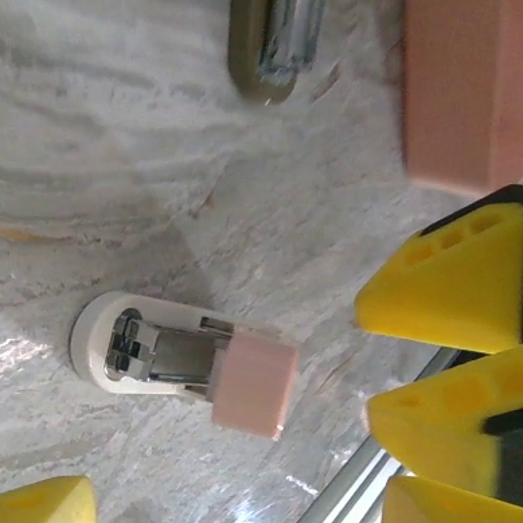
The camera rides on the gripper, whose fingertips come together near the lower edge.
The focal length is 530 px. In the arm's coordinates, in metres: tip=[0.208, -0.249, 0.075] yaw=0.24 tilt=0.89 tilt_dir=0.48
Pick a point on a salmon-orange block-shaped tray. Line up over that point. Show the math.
Salmon-orange block-shaped tray: at (480, 78)
Where the gripper would land: (42, 403)
Error right in the image ≈ 0.189 m
Error up in the image ≈ 0.095 m
Image right, in the arm's axes = (cos(yaw), sin(yaw)) = (cos(0.24), sin(0.24)) = (0.971, 0.238)
Image up, in the arm's axes = (-sin(yaw), cos(yaw)) = (-0.238, 0.971)
Move = error right × image right + error up × image up = 0.189 × (0.971, 0.238) + 0.095 × (-0.238, 0.971) = (0.161, 0.137) m
New position = tip + move = (0.208, -0.249) + (0.161, 0.137) = (0.369, -0.112) m
Length of the move = √(0.161² + 0.137²) = 0.211 m
Already lined up (within 0.02 m)? 0.211 ≥ 0.02, so no
